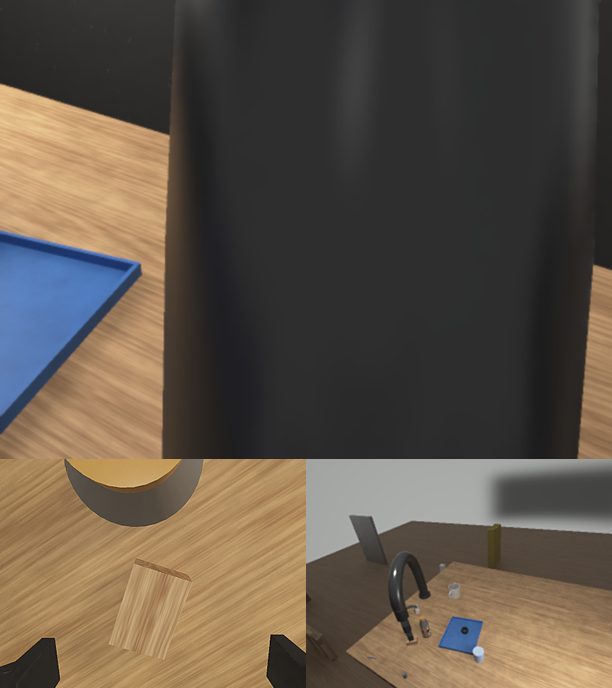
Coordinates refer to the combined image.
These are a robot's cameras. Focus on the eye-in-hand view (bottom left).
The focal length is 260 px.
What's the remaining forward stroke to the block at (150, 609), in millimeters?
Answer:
Approximately 54mm.
